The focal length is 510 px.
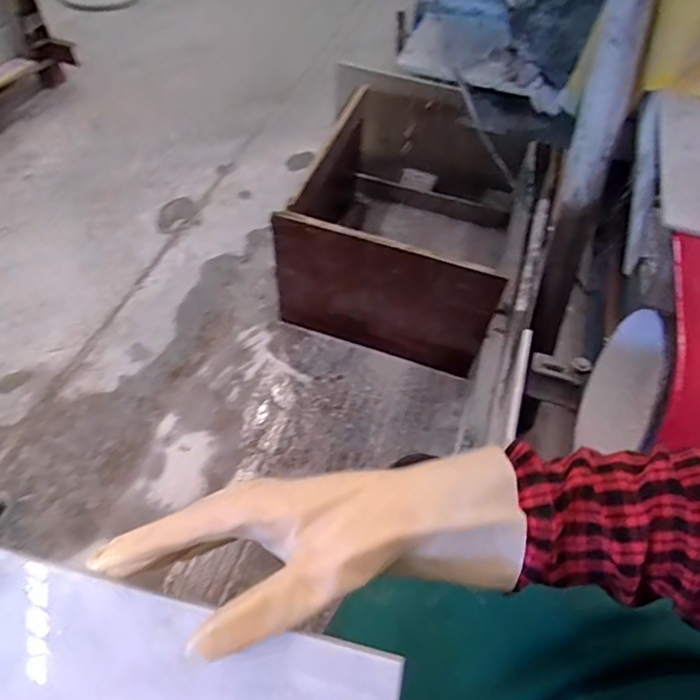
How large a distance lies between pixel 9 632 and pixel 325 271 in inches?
41.79

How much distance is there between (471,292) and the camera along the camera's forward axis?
1.167 metres

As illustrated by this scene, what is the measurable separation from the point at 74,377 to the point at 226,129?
111.4 cm

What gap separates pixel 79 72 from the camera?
219.9cm

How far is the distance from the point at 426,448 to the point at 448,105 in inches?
37.61

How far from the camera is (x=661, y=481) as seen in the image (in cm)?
29.2

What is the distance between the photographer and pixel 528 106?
1055mm

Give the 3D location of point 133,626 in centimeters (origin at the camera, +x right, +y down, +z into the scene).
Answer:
(-11.8, 15.1, 28.1)

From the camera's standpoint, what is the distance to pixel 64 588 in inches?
11.64

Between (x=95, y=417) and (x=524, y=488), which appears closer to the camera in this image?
(x=524, y=488)

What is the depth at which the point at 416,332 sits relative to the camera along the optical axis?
1.371m

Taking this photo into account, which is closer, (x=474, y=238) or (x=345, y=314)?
(x=345, y=314)

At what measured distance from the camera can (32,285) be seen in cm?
155.5

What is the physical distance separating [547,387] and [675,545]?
656 millimetres

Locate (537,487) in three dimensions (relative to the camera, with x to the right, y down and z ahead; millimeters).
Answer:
(106, 78, 290)

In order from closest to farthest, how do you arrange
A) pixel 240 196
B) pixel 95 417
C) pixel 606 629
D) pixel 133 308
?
pixel 606 629 → pixel 95 417 → pixel 133 308 → pixel 240 196

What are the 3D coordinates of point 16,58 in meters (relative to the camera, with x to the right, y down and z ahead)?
(-1.268, -1.108, 1.953)

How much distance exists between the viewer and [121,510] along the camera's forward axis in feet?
3.862

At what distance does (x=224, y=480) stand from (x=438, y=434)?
0.556 metres

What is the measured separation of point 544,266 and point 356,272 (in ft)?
1.418

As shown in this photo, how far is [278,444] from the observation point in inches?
51.10

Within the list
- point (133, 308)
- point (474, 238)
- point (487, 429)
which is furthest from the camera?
point (474, 238)
